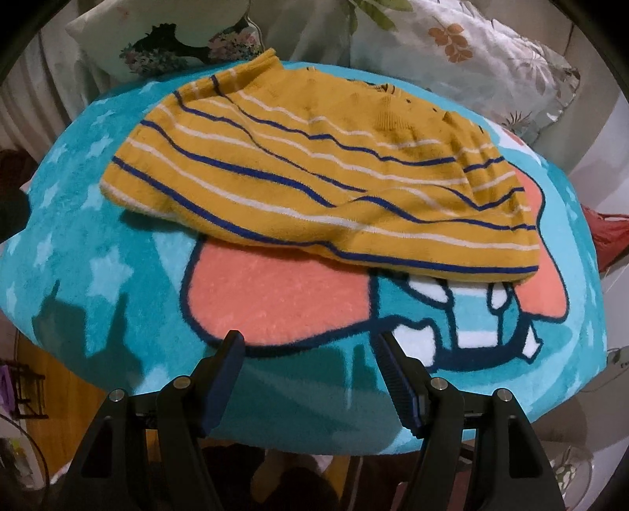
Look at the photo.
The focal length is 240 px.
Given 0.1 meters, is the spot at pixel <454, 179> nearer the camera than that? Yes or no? No.
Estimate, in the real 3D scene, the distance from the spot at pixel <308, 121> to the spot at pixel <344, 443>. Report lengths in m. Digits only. 0.267
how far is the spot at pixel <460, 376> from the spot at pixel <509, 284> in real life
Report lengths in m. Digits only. 0.116
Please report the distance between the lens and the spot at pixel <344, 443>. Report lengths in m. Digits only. 0.130
